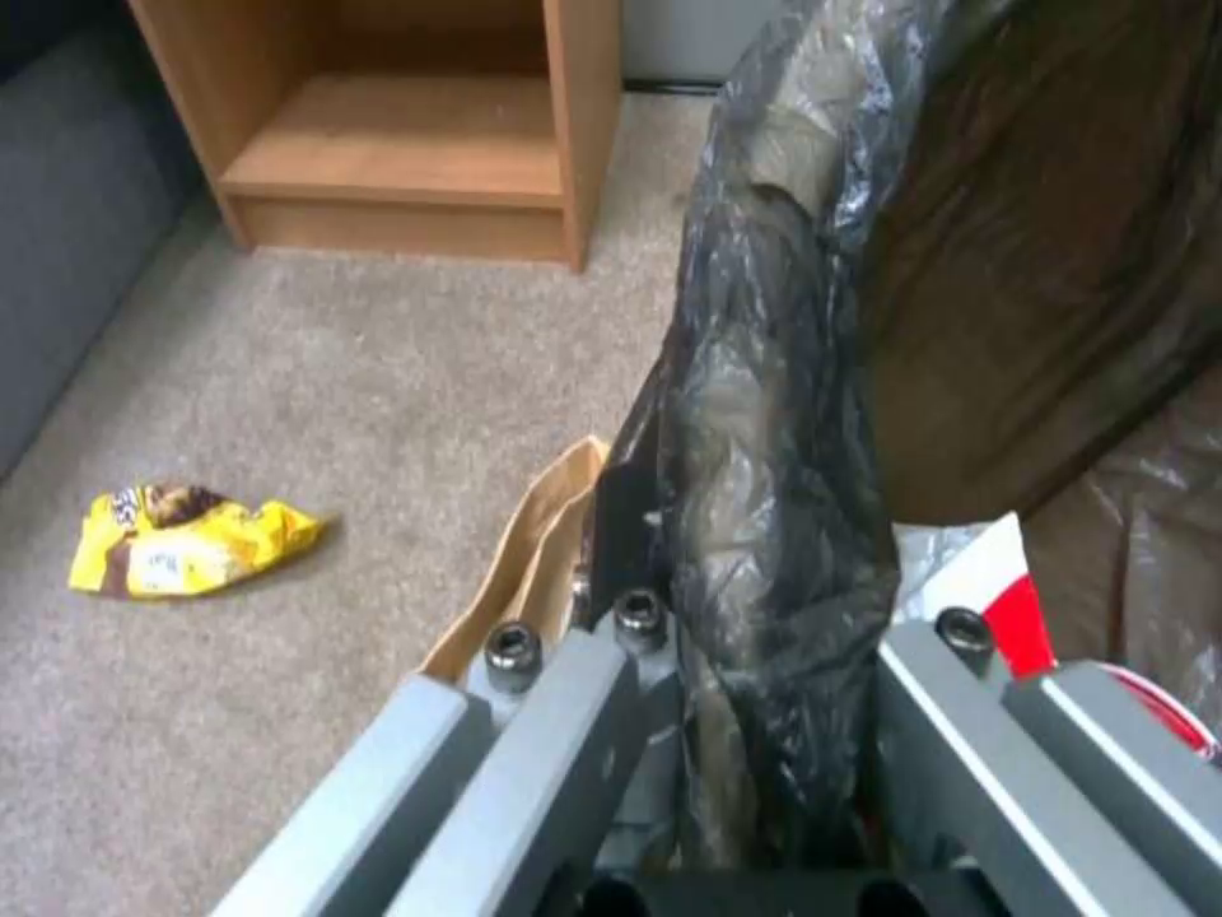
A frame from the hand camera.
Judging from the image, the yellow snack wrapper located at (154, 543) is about 6.8 inches long.
